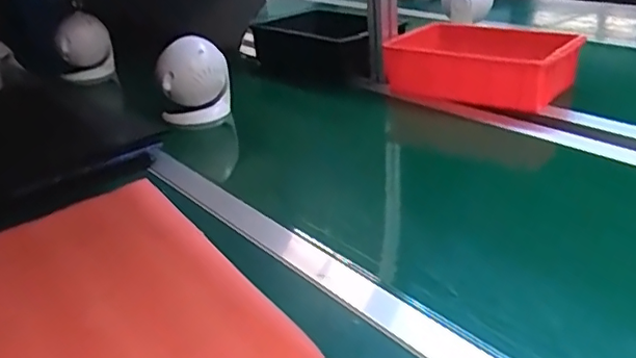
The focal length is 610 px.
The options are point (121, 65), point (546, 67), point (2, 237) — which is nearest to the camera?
point (2, 237)

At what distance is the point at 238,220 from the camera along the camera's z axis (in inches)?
47.07

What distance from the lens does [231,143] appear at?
1.09m

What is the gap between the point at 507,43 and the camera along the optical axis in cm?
110.7

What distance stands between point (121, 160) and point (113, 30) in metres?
0.56

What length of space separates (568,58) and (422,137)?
29.1 centimetres

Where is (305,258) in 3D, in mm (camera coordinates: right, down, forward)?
(-42, 255, 1955)

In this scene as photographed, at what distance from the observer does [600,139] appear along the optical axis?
3.157ft

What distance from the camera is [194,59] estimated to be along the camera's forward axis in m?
0.99

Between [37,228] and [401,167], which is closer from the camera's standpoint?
[37,228]

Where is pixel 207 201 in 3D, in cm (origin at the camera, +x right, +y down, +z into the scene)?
(-19.7, 4.0, 108.3)

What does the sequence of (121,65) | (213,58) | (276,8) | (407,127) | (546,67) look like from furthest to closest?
(276,8)
(121,65)
(407,127)
(213,58)
(546,67)

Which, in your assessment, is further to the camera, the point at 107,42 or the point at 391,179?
the point at 107,42

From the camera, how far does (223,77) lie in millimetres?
1058

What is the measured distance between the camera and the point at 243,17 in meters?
1.40

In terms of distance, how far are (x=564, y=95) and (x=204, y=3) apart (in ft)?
2.50

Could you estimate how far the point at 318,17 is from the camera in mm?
1326

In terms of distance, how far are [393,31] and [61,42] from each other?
26.96 inches

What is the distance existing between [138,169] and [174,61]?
200mm

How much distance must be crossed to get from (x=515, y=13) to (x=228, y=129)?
4.286ft

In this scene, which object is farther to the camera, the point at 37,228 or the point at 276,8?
the point at 276,8

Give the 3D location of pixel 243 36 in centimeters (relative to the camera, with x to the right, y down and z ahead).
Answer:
(-17.1, -32.6, 140.1)

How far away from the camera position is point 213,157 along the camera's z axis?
1.05 m
